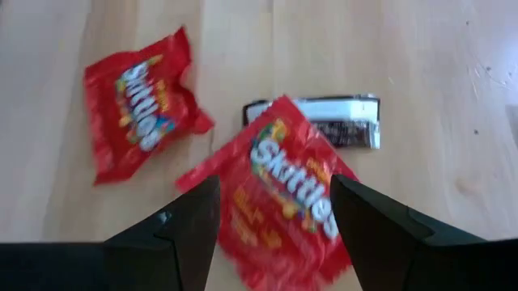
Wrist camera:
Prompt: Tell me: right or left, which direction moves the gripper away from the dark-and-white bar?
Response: left

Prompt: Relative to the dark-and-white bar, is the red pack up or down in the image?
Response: down

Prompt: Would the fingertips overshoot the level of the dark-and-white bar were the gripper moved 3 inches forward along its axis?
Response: yep

